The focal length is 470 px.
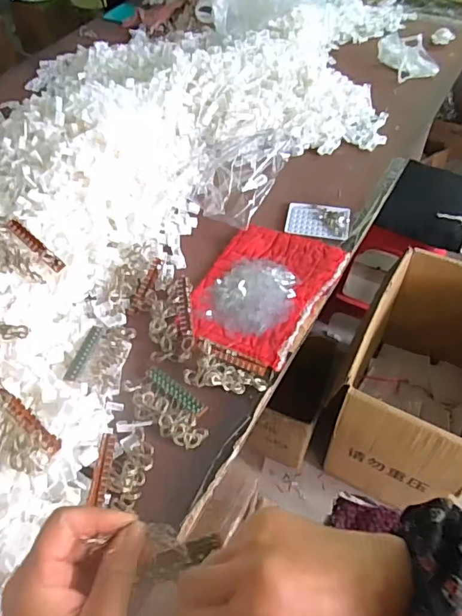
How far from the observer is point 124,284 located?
88.2cm

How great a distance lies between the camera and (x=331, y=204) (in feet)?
3.425

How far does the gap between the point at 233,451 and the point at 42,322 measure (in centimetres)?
37.5

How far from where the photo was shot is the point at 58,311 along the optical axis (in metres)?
0.840

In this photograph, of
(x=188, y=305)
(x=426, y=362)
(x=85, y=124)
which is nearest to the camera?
(x=188, y=305)

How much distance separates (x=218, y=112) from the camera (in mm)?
1173

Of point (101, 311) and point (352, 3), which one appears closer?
point (101, 311)

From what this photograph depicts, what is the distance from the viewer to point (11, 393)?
67.4 centimetres

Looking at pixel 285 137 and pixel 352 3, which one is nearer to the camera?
pixel 285 137

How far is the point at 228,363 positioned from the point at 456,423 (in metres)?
0.865

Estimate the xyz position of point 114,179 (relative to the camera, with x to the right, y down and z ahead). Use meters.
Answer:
(-0.234, -0.258, 0.948)

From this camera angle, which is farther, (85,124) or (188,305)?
(85,124)

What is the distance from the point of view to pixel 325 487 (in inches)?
53.95

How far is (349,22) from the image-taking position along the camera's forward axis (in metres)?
1.547

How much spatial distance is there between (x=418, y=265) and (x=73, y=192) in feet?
3.246

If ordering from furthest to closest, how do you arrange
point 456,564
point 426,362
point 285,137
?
1. point 426,362
2. point 285,137
3. point 456,564

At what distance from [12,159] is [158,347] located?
49.9cm

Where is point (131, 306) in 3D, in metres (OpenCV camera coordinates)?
(-0.183, -0.003, 0.878)

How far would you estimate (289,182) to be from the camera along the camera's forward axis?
42.97 inches

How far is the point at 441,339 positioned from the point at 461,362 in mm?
86

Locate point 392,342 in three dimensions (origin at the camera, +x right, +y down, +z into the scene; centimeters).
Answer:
(53.5, 11.6, 156.8)

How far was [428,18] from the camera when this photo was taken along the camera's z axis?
1.606m

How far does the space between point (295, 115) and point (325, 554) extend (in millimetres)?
1119
